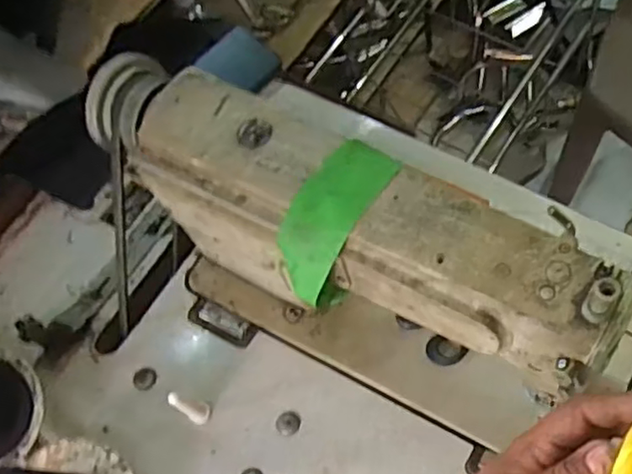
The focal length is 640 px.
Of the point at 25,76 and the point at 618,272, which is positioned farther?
the point at 25,76

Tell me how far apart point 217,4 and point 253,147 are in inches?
35.12

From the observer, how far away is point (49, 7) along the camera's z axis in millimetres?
1005

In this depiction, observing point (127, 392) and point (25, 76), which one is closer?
point (127, 392)

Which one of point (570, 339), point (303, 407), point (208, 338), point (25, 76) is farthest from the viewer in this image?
point (25, 76)

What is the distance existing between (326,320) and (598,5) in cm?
125.3

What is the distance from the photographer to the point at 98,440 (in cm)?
65.0

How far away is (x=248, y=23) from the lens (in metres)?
1.405

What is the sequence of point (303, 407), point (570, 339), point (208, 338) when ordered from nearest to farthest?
1. point (570, 339)
2. point (303, 407)
3. point (208, 338)

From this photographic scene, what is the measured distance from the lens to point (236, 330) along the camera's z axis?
27.87 inches

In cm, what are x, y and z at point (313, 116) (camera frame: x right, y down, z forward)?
(0.3, -13.5, 79.6)

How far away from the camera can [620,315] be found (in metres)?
0.411

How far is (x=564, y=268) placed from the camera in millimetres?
435

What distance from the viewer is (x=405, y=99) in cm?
186.0

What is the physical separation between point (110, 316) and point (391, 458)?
0.348 metres

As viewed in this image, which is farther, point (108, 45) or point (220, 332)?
point (108, 45)

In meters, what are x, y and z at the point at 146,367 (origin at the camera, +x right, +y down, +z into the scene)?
(-0.176, 0.143, 0.703)

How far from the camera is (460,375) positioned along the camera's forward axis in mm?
636

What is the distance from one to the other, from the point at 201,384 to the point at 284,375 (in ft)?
0.290

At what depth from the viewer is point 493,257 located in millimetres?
453

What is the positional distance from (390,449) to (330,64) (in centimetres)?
109.3

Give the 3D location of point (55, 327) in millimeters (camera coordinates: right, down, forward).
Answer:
(-270, 103, 727)

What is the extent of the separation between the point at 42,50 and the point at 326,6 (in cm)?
64.5
